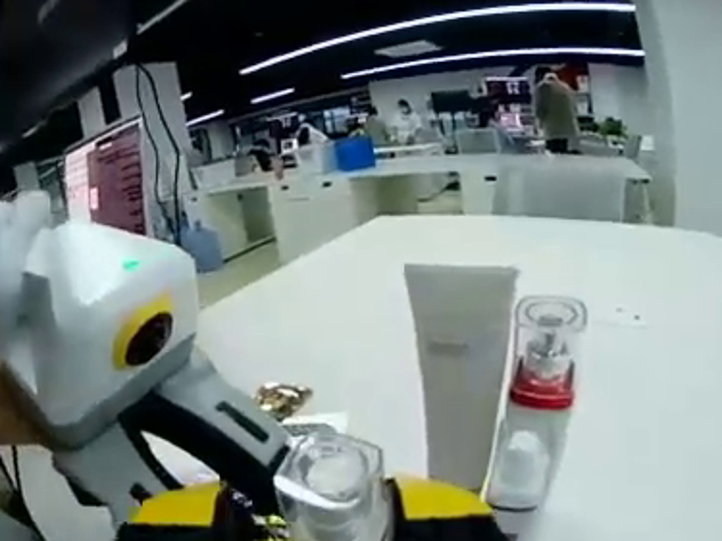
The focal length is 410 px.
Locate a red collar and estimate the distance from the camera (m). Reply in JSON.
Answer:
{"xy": [538, 382], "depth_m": 0.192}

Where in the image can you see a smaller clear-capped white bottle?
[518,470]

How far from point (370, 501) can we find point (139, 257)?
102 millimetres

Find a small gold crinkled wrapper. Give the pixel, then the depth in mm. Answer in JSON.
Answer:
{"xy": [278, 401], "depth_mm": 418}

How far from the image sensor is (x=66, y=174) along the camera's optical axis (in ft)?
2.24

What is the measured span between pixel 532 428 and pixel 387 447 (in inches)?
6.94

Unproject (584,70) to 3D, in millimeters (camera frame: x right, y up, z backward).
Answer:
(3374, 2983, -4787)

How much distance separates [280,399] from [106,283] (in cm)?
34.9

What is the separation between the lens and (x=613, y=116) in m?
4.80

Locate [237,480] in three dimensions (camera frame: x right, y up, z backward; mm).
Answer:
(-54, -94, -158)

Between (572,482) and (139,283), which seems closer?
(139,283)

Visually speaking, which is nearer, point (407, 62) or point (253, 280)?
point (253, 280)

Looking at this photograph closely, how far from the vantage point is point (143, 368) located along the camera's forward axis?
0.12 m

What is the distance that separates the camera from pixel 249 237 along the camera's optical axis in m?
4.10

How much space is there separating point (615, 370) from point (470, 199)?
2.07 m

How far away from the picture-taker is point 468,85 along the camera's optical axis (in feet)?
16.74

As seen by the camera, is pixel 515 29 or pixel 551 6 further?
pixel 515 29

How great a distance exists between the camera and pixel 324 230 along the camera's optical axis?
9.706ft

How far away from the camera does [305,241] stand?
3.09m

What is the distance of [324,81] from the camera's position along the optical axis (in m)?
5.19
